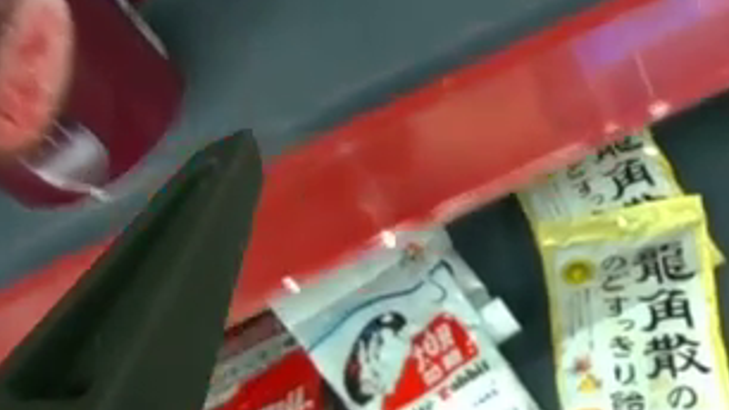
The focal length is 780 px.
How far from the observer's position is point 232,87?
25.6cm

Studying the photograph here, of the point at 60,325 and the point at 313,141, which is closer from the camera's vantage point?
the point at 60,325

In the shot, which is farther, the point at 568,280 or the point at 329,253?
the point at 568,280

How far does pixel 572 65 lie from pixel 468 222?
490 mm

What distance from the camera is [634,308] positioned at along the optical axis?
57.0 cm

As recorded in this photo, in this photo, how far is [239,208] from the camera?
12.7 centimetres

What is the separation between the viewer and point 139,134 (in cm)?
24.5

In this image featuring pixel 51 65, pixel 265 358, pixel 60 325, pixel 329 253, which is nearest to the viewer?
pixel 60 325

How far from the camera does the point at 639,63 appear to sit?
0.224 meters

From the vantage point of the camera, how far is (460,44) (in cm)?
22.6

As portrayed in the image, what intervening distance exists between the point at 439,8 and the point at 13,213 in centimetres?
14.5

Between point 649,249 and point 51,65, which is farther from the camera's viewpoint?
point 649,249

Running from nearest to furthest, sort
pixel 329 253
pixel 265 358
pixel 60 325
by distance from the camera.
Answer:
pixel 60 325, pixel 329 253, pixel 265 358

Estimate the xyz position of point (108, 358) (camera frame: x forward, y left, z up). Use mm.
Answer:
(93, 27, -17)

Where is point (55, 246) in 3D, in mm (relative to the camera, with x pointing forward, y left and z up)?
(251, 88, -12)

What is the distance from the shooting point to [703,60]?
224 millimetres

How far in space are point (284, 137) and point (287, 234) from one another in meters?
0.030

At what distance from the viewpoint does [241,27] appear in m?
0.273

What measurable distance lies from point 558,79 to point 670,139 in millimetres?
489

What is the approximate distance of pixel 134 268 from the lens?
0.342ft

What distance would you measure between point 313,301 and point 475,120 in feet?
1.453

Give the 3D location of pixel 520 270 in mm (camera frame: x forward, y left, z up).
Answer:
(655, -132, -57)

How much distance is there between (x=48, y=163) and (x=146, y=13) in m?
0.087
